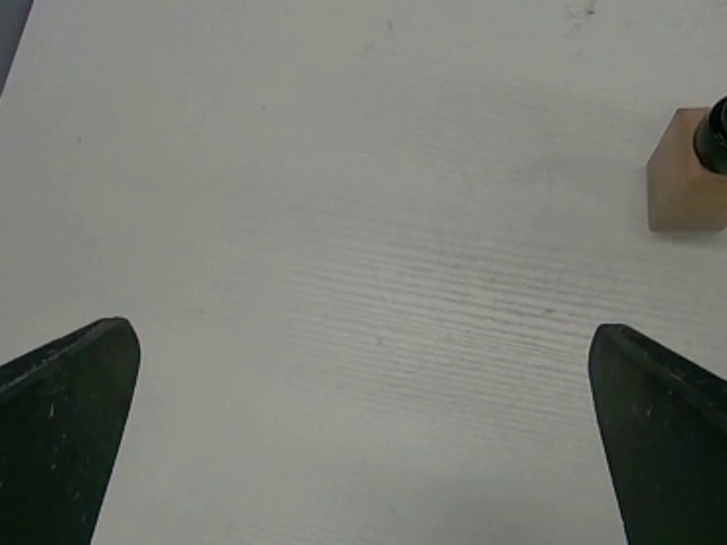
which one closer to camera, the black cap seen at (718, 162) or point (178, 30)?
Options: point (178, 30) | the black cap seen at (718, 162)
the black cap seen at (718, 162)
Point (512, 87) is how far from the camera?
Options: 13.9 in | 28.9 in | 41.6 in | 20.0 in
13.9 in
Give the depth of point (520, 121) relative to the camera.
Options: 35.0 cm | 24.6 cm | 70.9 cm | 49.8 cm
35.0 cm
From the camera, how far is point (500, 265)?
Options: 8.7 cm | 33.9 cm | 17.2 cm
33.9 cm
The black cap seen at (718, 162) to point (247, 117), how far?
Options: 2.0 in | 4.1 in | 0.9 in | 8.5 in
8.5 in
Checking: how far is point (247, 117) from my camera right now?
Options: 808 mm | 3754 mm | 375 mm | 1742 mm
375 mm
